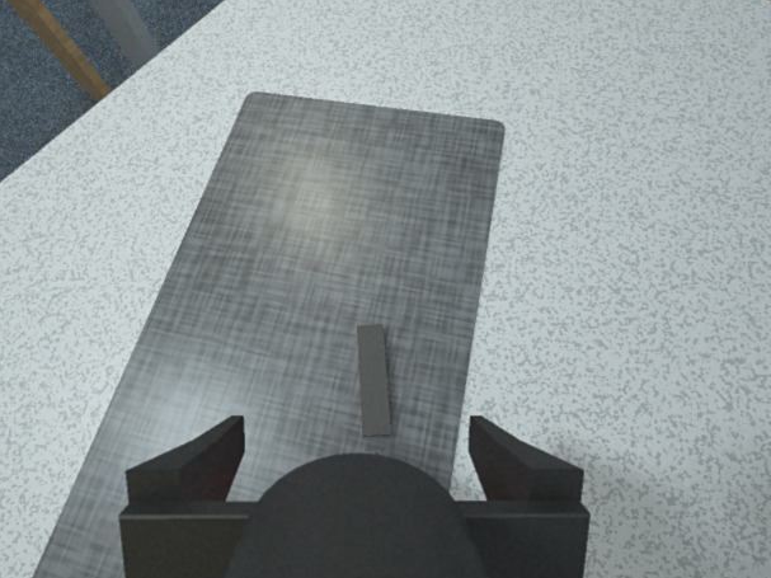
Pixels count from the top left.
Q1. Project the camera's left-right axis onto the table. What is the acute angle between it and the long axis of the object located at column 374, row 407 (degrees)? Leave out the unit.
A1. 86

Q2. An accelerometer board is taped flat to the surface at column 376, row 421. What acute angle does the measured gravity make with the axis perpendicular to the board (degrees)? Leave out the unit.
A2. 0

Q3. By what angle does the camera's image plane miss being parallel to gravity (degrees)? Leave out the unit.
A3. 67

